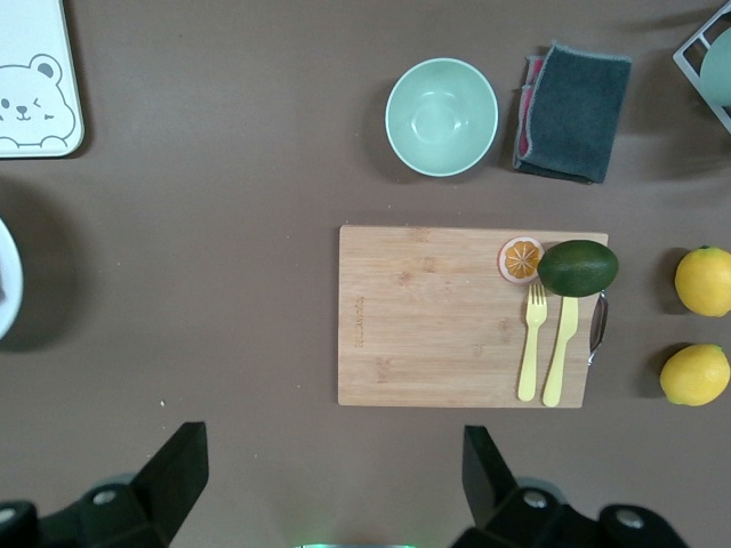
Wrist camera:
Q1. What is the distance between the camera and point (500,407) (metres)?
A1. Estimated at 0.591 m.

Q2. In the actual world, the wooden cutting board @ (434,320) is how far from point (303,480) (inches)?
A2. About 11.9 in, straight-line.

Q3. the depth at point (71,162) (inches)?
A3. Looks like 20.6 in.

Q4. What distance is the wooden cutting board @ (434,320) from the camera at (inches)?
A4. That's 22.0 in.

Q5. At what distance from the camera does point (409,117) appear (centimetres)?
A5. Close to 50.0 cm.

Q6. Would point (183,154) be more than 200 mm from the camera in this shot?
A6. yes

